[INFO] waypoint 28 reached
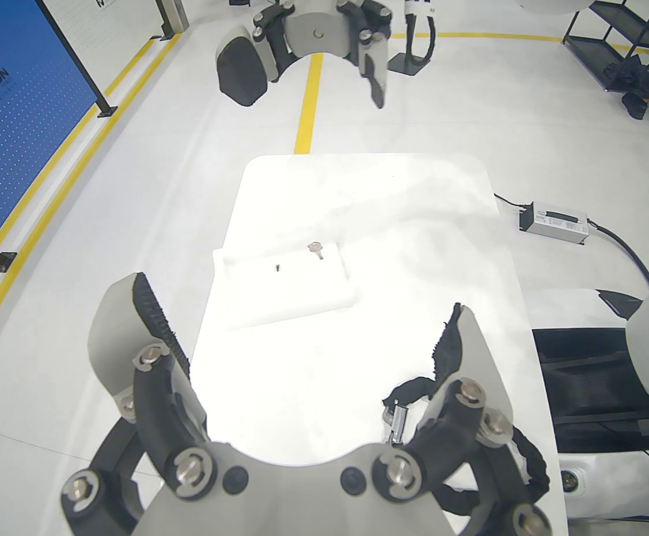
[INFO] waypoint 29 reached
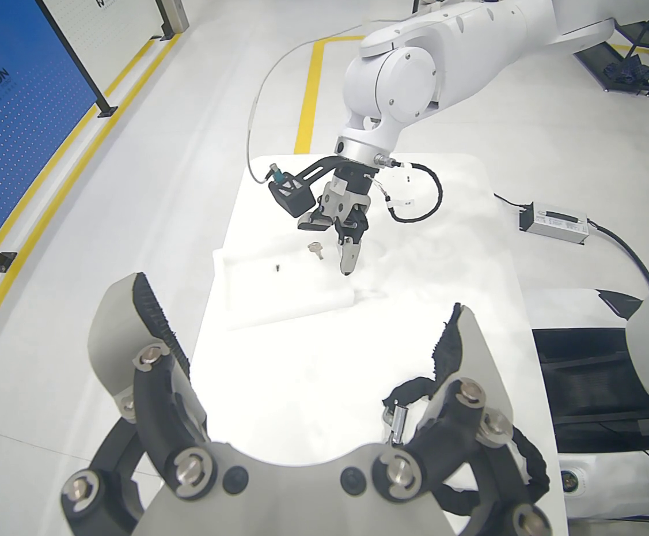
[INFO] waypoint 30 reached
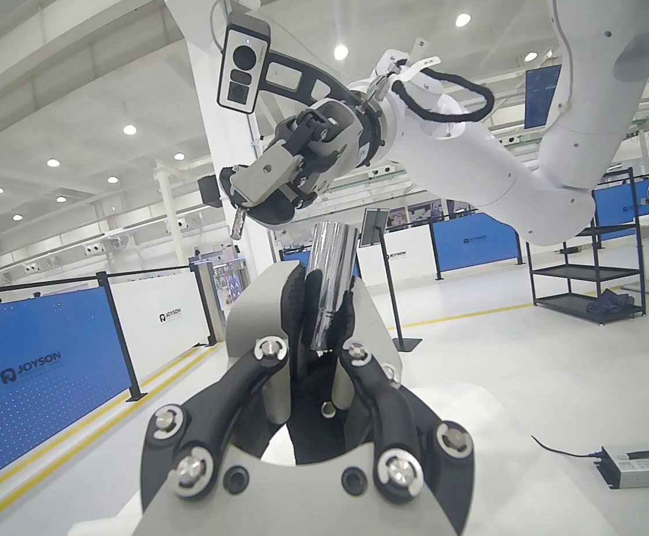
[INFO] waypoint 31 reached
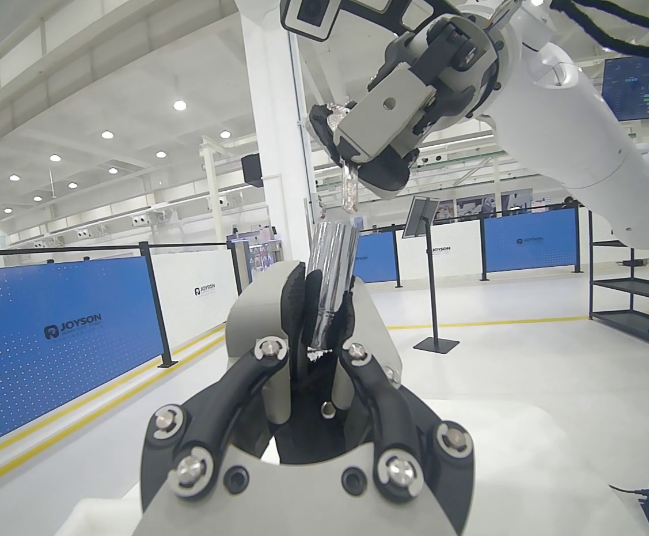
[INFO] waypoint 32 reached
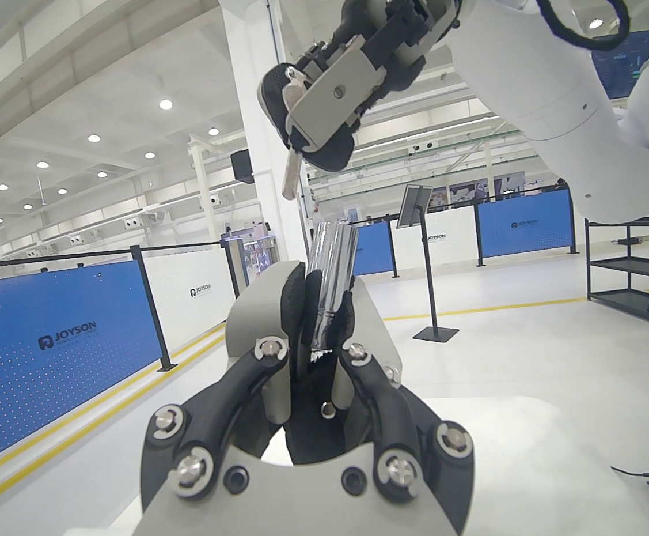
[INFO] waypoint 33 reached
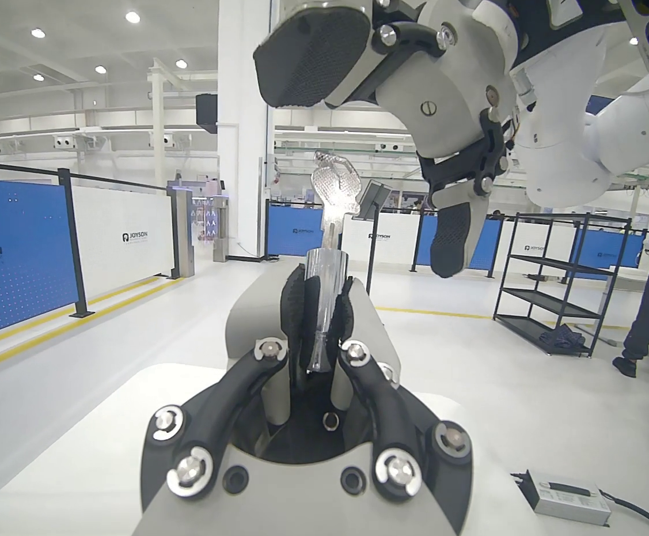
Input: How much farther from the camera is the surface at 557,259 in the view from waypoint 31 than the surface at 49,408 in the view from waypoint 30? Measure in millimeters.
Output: 3036mm
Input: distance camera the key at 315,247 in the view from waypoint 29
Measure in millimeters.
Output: 572mm
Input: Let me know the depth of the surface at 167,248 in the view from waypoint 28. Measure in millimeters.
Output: 1399mm
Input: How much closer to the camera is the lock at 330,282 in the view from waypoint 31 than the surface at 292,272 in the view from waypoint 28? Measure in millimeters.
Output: 438mm
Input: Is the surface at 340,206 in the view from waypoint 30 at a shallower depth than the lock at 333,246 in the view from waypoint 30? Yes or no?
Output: no
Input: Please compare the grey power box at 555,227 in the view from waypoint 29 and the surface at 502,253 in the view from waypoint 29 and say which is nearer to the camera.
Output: the surface at 502,253 in the view from waypoint 29
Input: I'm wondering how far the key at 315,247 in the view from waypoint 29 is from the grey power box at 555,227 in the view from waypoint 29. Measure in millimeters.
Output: 1304mm
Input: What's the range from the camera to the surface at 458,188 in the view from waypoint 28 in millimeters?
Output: 666mm
